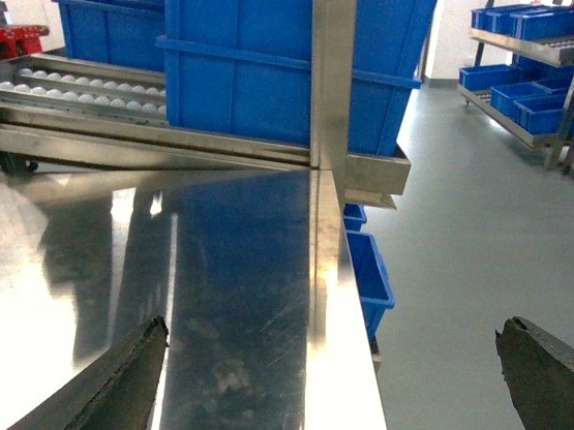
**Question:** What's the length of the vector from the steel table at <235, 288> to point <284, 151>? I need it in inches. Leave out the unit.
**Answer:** 15.6

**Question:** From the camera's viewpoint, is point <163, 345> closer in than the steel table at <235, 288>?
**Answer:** yep

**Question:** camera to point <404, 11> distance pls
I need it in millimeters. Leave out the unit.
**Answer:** 696

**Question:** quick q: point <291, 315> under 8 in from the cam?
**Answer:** nope

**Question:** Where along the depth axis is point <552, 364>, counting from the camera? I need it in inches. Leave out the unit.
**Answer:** 3.3

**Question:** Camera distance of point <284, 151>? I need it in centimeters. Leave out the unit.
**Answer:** 77.9

